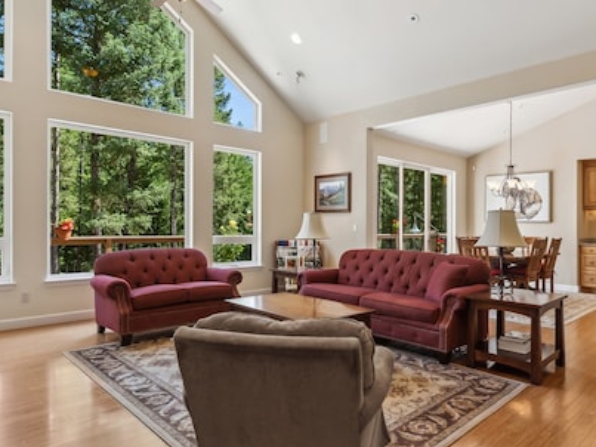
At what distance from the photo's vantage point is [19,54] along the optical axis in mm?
5033

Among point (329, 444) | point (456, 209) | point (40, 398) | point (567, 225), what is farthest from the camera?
point (456, 209)

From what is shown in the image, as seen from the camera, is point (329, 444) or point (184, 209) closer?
point (329, 444)

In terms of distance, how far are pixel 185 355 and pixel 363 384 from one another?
0.68 metres

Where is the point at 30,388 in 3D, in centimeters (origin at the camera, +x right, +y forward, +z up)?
(-192, 328, -119)

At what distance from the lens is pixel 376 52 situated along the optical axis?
5.54 metres

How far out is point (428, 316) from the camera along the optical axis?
12.2ft

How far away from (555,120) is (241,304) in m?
7.31

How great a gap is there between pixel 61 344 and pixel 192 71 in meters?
4.01

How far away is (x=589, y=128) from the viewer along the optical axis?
298 inches

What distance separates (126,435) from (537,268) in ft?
19.1

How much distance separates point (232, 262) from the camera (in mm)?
6942

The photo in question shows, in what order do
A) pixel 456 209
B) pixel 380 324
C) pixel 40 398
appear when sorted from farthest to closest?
pixel 456 209 → pixel 380 324 → pixel 40 398

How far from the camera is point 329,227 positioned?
720 centimetres

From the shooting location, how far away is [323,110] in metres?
7.14

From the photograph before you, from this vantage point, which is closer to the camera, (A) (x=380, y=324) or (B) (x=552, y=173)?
(A) (x=380, y=324)

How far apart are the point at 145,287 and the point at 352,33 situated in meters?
3.91

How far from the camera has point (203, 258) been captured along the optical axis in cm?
555

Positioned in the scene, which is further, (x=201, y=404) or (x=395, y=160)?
(x=395, y=160)

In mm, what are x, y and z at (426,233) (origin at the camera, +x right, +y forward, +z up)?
(2664, 8822, -197)

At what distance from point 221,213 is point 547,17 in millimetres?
4880

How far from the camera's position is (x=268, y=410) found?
167 centimetres

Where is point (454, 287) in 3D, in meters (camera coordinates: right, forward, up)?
(1.42, 3.84, -0.58)
